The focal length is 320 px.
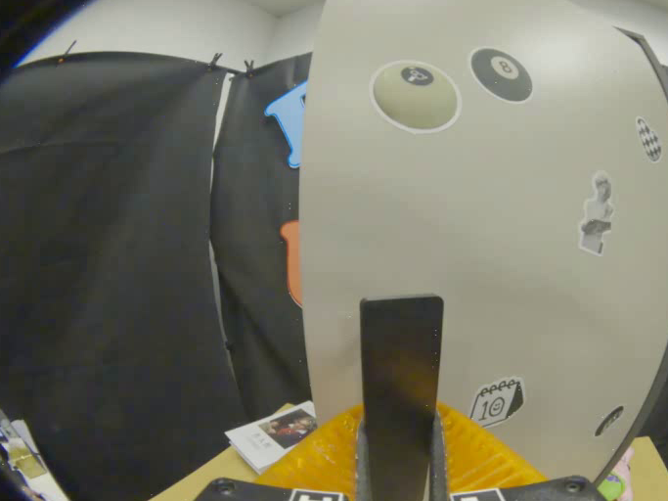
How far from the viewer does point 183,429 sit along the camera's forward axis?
865 mm

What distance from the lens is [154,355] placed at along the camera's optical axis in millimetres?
848

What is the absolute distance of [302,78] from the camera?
0.821 m

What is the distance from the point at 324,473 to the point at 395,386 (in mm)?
49

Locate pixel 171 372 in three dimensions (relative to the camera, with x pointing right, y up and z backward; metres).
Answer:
(-0.575, -0.438, -0.885)

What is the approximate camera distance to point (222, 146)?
3.225 feet

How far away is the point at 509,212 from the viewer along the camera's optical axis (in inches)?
5.71

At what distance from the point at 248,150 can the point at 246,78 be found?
345mm

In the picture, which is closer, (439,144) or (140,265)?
(439,144)

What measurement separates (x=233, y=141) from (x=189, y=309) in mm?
644

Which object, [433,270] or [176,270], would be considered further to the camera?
[176,270]

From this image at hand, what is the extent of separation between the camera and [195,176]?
0.963 metres

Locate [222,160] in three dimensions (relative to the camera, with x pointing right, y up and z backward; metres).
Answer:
(-0.389, 0.352, -0.987)

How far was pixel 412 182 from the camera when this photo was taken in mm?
139

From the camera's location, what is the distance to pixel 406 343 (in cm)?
11.1

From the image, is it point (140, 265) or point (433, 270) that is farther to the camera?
point (140, 265)

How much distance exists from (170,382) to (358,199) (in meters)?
1.074

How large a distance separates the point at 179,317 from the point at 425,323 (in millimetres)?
1014

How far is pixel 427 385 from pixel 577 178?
167mm

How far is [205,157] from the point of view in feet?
3.219

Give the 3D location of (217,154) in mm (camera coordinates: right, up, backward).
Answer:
(-416, 388, -998)
